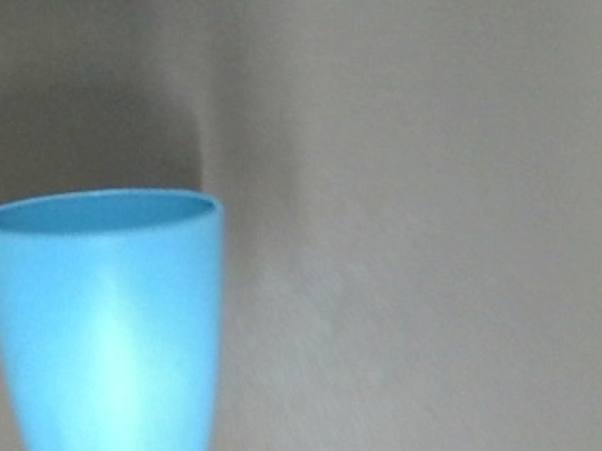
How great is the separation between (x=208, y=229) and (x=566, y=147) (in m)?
0.147

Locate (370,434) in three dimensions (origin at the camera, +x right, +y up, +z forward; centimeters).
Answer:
(2.9, -8.6, 30.0)

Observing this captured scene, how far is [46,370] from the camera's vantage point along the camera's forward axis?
20.0 cm

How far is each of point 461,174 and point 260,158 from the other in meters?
0.075

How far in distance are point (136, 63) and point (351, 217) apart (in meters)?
0.096

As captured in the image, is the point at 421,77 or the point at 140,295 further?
the point at 421,77

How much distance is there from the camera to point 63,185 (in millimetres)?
266

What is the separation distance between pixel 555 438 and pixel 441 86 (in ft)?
0.503

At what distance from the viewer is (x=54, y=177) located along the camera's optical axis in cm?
26.5

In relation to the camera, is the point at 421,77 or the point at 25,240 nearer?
the point at 25,240

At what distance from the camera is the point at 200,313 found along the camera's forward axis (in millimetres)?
217

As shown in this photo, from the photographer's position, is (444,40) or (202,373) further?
(444,40)

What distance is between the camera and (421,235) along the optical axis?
0.285m

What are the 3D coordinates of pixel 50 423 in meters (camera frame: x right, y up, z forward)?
(-0.073, -0.058, 0.205)

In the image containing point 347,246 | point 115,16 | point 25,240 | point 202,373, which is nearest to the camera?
point 25,240

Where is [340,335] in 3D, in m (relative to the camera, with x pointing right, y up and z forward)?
(0.015, -0.044, 0.293)

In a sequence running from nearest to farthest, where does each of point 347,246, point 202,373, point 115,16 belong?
point 202,373
point 115,16
point 347,246

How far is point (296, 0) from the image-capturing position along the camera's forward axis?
26.8cm

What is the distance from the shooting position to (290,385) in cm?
29.3

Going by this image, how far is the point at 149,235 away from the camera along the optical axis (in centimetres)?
19.9

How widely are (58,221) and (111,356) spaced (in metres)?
0.042

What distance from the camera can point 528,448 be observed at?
0.309 meters

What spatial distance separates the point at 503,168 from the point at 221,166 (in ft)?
0.343
